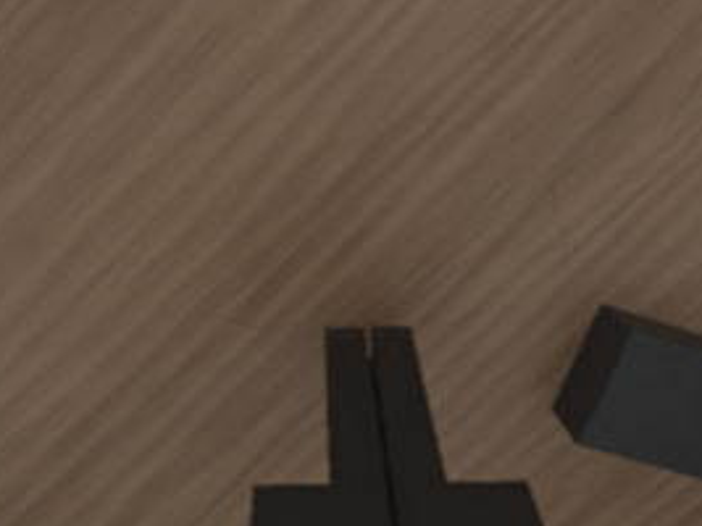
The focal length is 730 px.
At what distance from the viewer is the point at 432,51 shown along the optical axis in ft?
0.438

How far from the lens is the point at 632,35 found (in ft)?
0.451

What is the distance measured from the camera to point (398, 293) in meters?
0.150

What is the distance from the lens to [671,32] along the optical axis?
0.138 meters

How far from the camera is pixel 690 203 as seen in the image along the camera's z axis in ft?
0.497

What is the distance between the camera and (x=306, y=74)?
0.432 feet

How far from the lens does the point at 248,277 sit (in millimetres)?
145

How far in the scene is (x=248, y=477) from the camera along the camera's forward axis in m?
0.161
